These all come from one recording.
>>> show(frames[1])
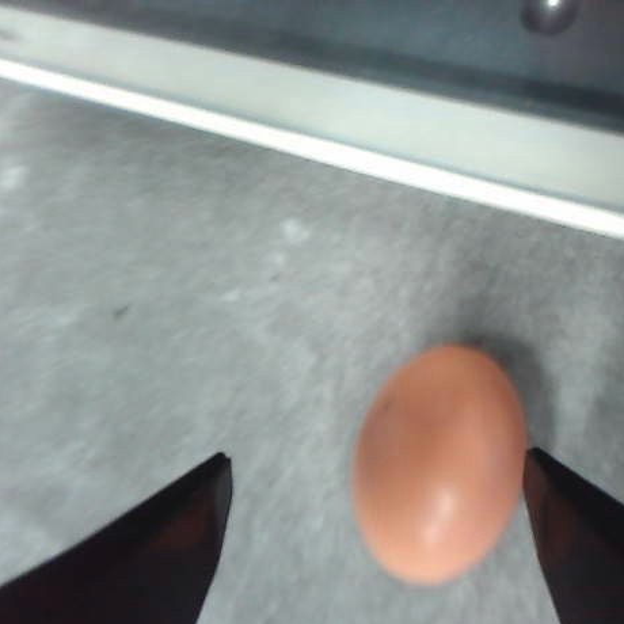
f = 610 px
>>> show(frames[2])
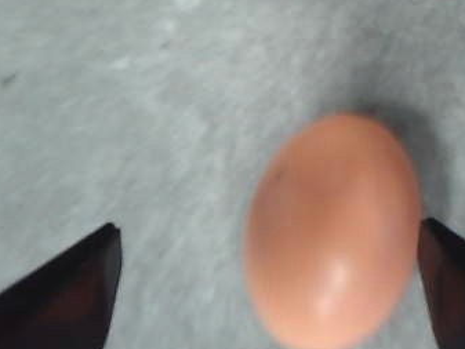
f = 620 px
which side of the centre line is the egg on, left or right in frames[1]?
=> right
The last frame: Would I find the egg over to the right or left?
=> right
